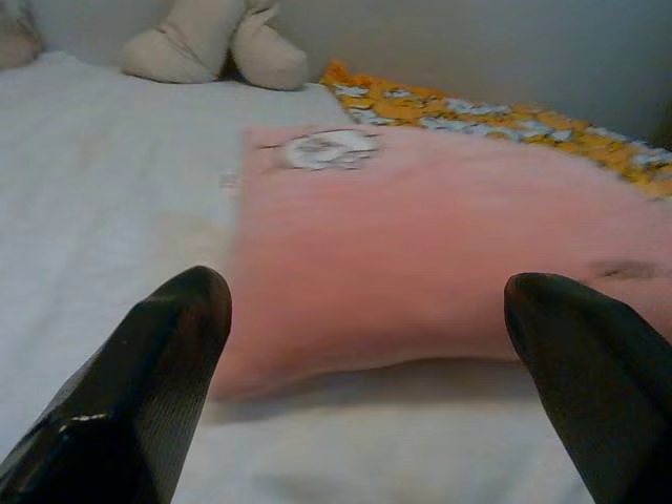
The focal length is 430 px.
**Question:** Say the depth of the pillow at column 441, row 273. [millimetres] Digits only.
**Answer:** 268

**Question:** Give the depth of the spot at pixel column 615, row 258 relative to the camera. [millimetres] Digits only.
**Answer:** 288

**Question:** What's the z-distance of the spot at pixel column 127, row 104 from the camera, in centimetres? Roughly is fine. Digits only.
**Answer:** 84

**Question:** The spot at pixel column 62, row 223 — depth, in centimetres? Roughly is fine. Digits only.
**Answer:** 44

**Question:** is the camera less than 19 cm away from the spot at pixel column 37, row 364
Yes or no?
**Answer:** no

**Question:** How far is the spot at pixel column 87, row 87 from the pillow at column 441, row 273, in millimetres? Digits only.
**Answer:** 926

